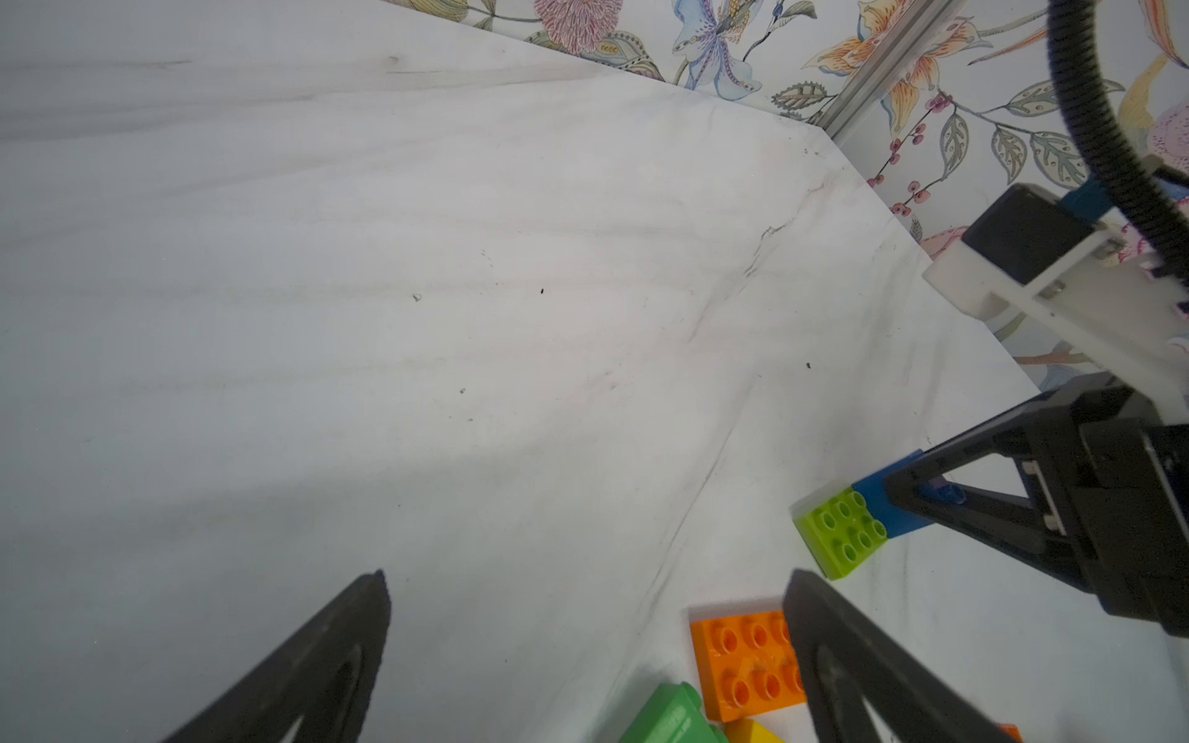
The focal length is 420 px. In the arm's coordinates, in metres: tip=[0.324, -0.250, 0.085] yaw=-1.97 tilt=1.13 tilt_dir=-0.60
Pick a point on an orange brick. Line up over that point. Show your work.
Orange brick: at (749, 672)
Where the gripper would land: (508, 629)
Gap right in the image ≈ 0.098 m
Gap up in the image ≈ -0.012 m
Image right, in the arm's axes = (cos(yaw), sin(yaw)) = (cos(-1.97), sin(-1.97)) = (-0.389, -0.921)
Image up, in the arm's axes = (-sin(yaw), cos(yaw)) = (0.921, -0.389)
Move = gap right · image right + gap up · image up = 0.098 · (-0.389, -0.921) + (-0.012) · (0.921, -0.389) = (-0.049, -0.086) m
Goal = tip + move = (0.324, -0.250) + (-0.049, -0.086) = (0.275, -0.336) m
Length of the move = √((-0.049)² + (-0.086)²) = 0.099 m
Lined up before moving (within 0.02 m)? 0.099 ≥ 0.02, so no
